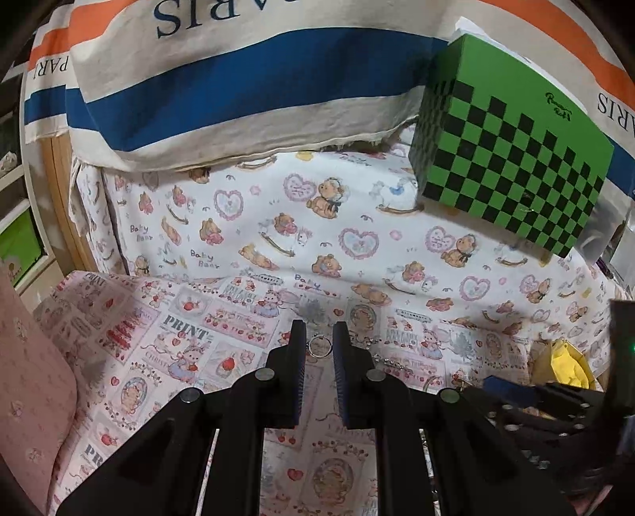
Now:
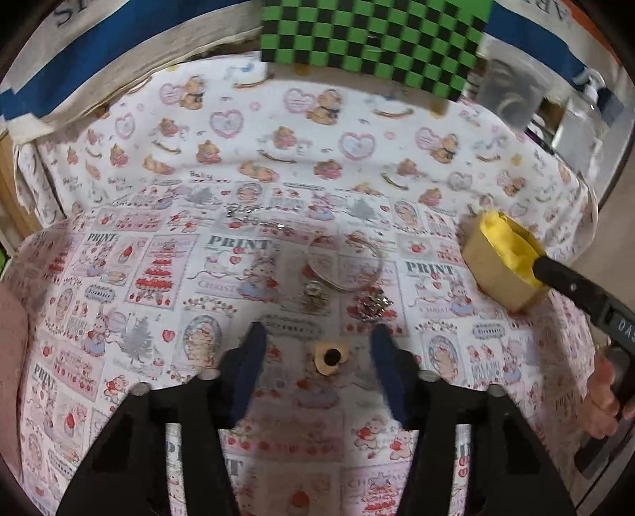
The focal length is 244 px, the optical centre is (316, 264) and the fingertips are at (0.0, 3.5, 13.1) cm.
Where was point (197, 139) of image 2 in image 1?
[318, 249]
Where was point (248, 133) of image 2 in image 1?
[380, 259]
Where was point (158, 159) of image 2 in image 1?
[262, 253]
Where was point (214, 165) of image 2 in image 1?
[328, 278]
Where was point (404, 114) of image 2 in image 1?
[519, 263]
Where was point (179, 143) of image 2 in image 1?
[294, 245]
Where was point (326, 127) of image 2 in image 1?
[454, 268]
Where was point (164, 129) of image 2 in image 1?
[279, 225]
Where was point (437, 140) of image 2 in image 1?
[535, 285]
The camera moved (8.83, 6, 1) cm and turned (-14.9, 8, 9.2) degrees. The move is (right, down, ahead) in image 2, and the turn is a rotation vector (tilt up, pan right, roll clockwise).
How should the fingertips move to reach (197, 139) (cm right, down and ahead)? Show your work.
In image 1: (318, 249)
Lens distortion: too large to triangulate
Depth ≈ 21.0 cm
Right of the camera ≈ -12.5 cm
Down from the camera ≈ -13.1 cm
Offset = (right, down, depth) − fingertips = (-12.5, -13.1, 21.0) − (0.0, 3.5, 13.1) = (-12.5, -16.6, 7.9) cm
If I closed now, would that point be between the fingertips? no
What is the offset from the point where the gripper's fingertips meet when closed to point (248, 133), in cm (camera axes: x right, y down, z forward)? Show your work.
In image 1: (380, 259)
Lens distortion: too large to triangulate
Depth ≈ 20.8 cm
Right of the camera ≈ -6.6 cm
Down from the camera ≈ -12.9 cm
Offset = (right, down, depth) − fingertips = (-6.6, -12.9, 20.8) − (0.0, 3.5, 13.1) = (-6.6, -16.4, 7.7) cm
If I closed now, would that point be between the fingertips? no
